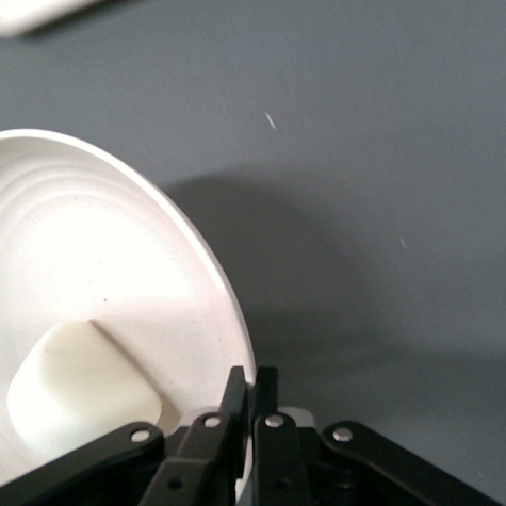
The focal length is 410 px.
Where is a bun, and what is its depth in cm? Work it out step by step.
Location: (78, 394)
Edges: (7, 408), (134, 364)
Size in the image = sqrt((134 - 7)^2 + (408 - 364)^2) = 134 px
Real size ≈ 6.4 cm
Depth = focal length * real size / size in the image = 410 * 6.4 / 134 = 19.6 cm
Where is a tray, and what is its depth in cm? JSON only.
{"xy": [25, 11], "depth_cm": 25.9}
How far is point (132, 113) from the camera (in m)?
0.26
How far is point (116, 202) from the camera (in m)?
0.17
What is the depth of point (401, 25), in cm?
21.0
